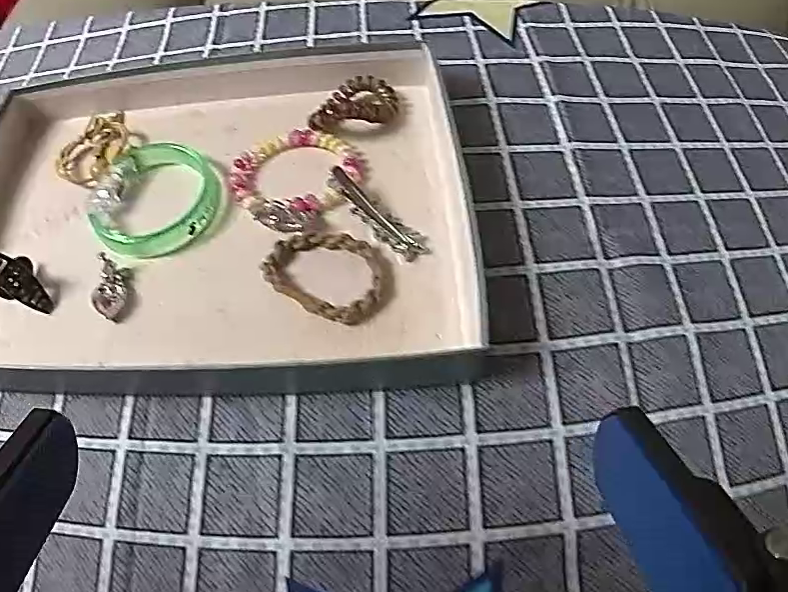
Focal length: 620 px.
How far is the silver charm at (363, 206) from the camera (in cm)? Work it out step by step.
Real size ~ 6.2 cm
Edge pixels: (330, 181), (423, 254)
Size in pixels = sqrt((423 - 330)**2 + (254 - 181)**2) = 118 px
Depth = focal length * real size / size in pixels = 620 * 6.2 / 118 = 32.6 cm
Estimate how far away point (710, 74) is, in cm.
38.4
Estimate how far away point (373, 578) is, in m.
0.220
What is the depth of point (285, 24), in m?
0.454
